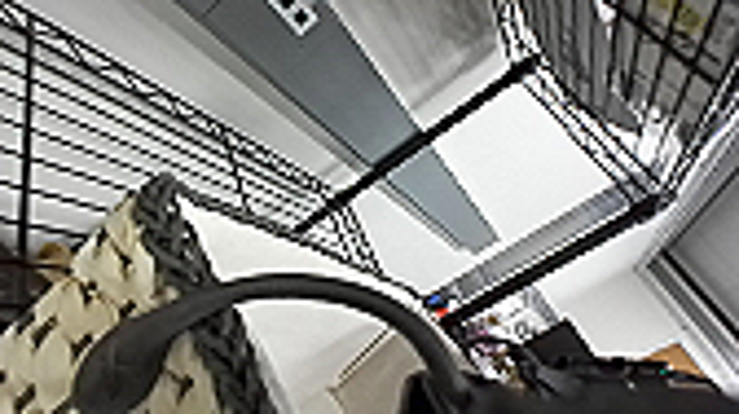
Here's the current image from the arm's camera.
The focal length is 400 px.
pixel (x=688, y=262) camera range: 393.0 centimetres
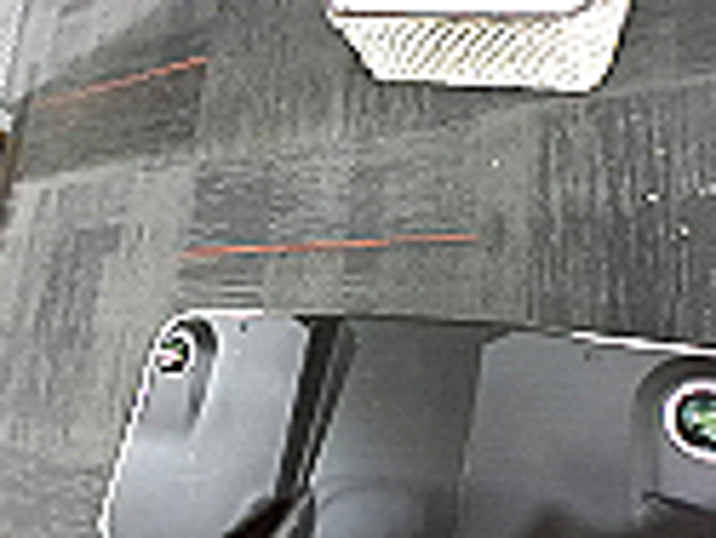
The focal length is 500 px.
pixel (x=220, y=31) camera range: 113.0 centimetres
